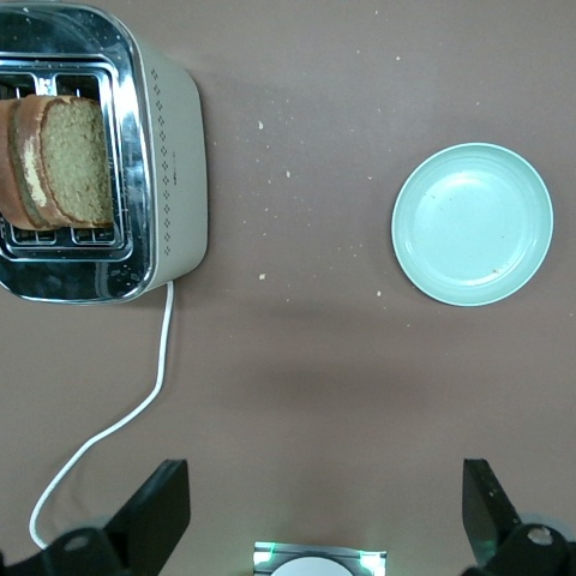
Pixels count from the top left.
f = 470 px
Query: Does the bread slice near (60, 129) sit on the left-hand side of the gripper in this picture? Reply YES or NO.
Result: YES.
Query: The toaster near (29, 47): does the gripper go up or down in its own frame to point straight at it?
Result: You'd move up.
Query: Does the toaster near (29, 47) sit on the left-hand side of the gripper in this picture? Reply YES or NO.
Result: YES.
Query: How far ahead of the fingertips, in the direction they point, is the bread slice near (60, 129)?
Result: Estimated 21.7 cm.
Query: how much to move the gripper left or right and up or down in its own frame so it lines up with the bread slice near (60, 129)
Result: It's 22.5 cm left and 17.4 cm up.
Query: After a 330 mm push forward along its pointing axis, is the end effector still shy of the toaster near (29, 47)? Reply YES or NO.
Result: NO.
